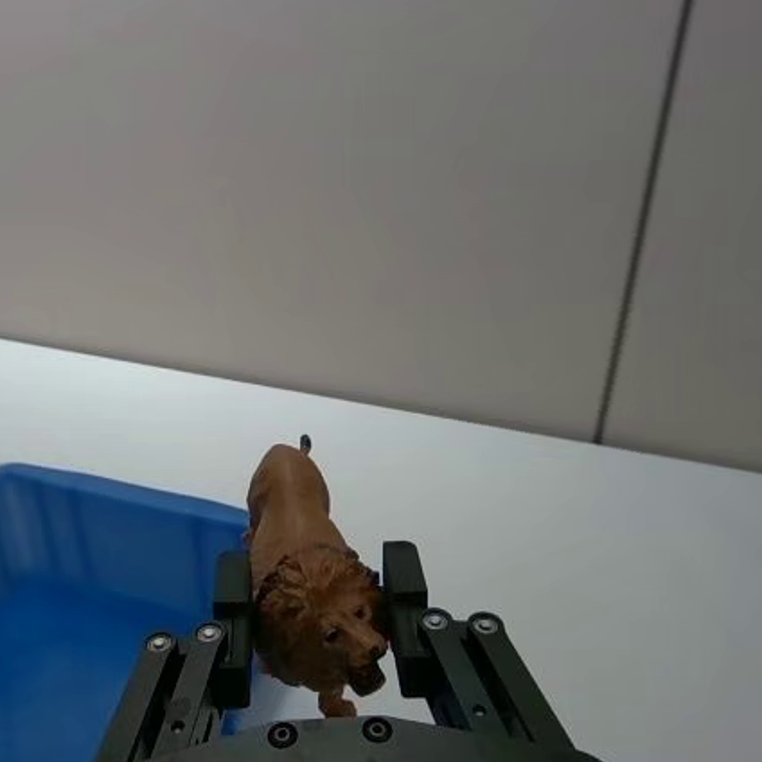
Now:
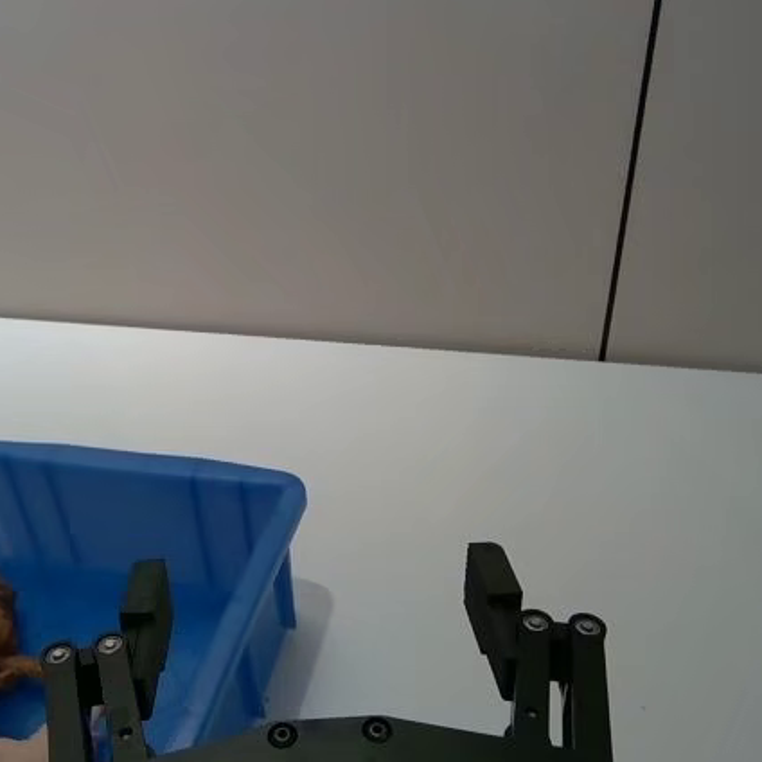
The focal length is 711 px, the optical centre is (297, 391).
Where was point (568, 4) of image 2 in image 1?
[579, 121]
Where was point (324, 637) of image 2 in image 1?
hidden
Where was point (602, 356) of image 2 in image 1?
[598, 439]
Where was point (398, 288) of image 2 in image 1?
[409, 357]
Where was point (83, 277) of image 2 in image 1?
[123, 320]
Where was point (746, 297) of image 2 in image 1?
[733, 396]
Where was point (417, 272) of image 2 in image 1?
[429, 344]
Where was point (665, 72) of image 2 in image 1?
[664, 188]
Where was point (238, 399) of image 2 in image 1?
[252, 448]
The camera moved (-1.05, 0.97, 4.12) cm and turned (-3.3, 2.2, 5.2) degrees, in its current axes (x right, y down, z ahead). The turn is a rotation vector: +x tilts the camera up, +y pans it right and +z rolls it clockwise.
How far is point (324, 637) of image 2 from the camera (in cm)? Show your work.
In image 1: hidden, so can't triangulate
Depth ~ 31.6 cm
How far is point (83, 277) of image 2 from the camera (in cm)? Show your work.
In image 1: (123, 320)
Lens distortion: small
With the camera's turn undone = (123, 320) rotated by (3.3, -2.2, -5.2) degrees = (85, 295)
Parallax in y = 295 - 277 = 18 px
Pixels from centre = 295 - 391 = -96 px
Depth = (focal length * move down - pixels from centre * move ahead) / parallax = (711 * 0.97 - (-96) * 4.12) / 18 = (689.67 - (-395.52)) / 18 = 1085.19 / 18 = 60.3 cm
